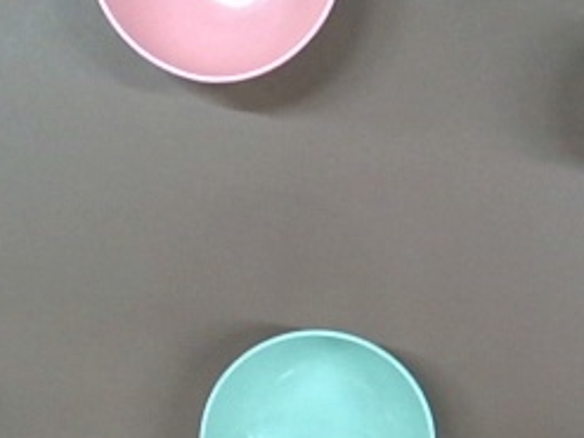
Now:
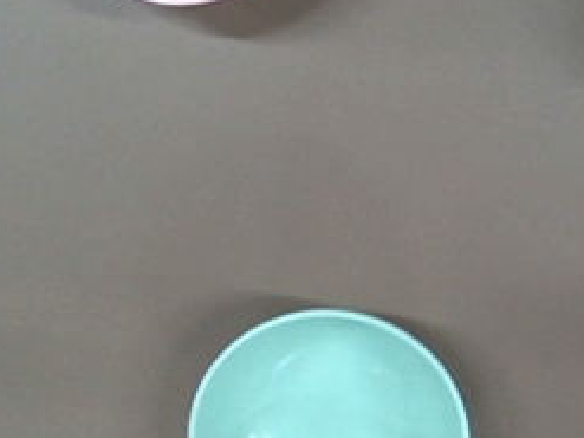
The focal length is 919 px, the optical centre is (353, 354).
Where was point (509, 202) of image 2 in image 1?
[470, 251]
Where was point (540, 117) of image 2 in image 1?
[496, 183]
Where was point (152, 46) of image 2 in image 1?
[184, 115]
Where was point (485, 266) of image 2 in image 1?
[450, 303]
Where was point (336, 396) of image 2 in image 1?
[323, 410]
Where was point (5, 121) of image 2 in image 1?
[58, 171]
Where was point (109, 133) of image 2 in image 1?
[144, 184]
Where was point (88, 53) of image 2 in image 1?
[131, 119]
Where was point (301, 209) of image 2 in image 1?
[300, 251]
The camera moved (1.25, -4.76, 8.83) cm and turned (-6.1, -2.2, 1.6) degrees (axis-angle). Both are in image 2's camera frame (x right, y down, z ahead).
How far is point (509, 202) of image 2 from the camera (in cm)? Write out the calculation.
In image 1: (470, 251)
Lens distortion: small
Corrected for the turn = (470, 251) rotated by (6.1, 2.2, -1.6) degrees = (504, 146)
Shift in y = 146 - 202 = -56 px
Pixels from centre = 146 - 354 = -208 px
Depth = (focal length * move down - pixels from centre * move ahead) / shift = (919 * (-4.76) - (-208) * 8.83) / (-56) = (-4374.44 - (-1836.64)) / (-56) = -2537.8 / (-56) = 45.3 cm
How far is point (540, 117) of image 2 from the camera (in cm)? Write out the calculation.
In image 1: (496, 183)
Lens distortion: small
Corrected for the turn = (496, 183) rotated by (6.1, 2.2, -1.6) degrees = (530, 73)
Shift in y = 73 - 117 = -44 px
Pixels from centre = 73 - 354 = -281 px
Depth = (focal length * move down - pixels from centre * move ahead) / shift = (919 * (-4.76) - (-281) * 8.83) / (-44) = (-4374.44 - (-2481.23)) / (-44) = -1893.21 / (-44) = 43.0 cm
